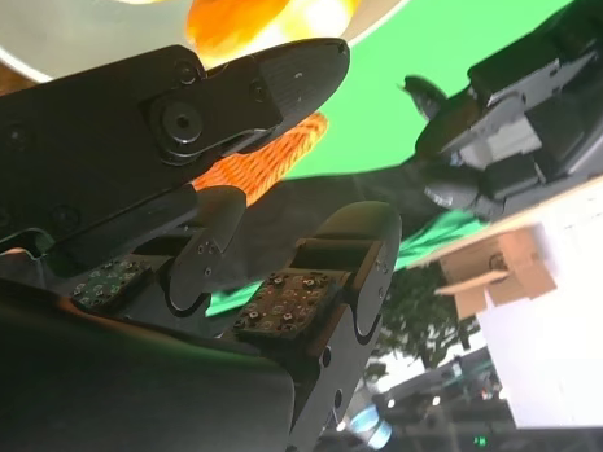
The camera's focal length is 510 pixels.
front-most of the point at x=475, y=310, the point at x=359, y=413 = the point at x=359, y=413
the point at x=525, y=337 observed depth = 2.4 meters
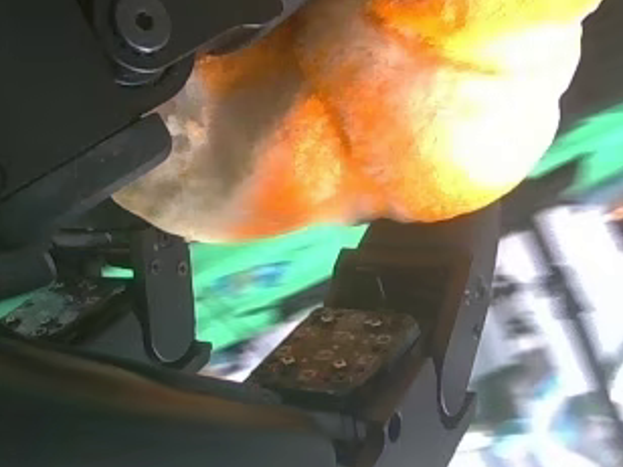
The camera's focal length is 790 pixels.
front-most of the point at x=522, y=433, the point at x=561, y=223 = the point at x=522, y=433
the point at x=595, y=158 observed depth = 1.2 meters
